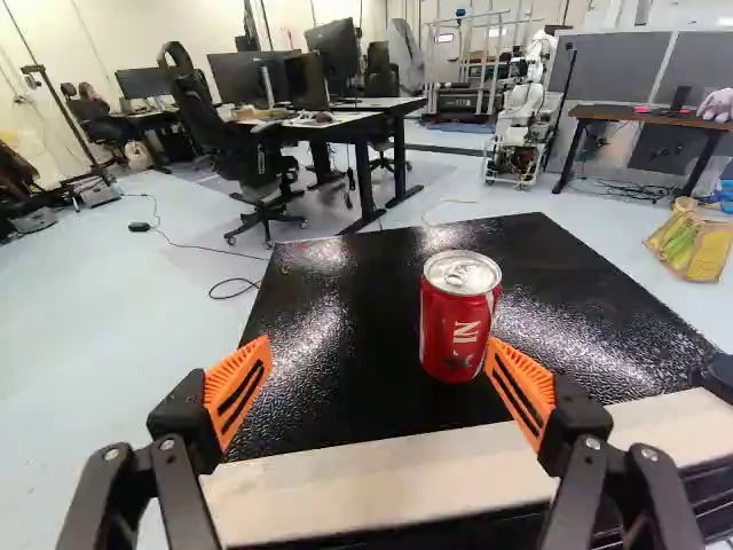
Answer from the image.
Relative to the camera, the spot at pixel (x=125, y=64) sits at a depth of 13 feet.
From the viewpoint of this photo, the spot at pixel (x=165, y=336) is 5 feet away.
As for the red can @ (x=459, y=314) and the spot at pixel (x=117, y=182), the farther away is the spot at pixel (x=117, y=182).
